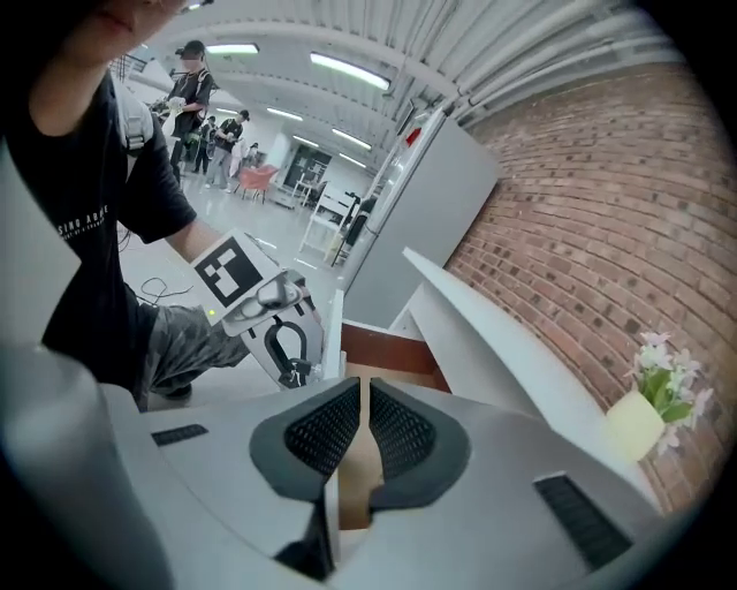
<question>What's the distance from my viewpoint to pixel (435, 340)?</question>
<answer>22.9 centimetres</answer>
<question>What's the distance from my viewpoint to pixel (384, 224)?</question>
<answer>99.1 centimetres</answer>
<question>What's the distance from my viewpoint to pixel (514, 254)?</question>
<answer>72.0 centimetres</answer>
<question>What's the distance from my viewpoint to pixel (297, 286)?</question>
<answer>20.8 centimetres</answer>
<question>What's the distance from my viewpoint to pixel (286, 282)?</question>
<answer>18.6 centimetres</answer>
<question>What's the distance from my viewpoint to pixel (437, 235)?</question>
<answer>104.3 centimetres</answer>
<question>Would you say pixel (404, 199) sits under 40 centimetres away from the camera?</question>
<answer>no</answer>
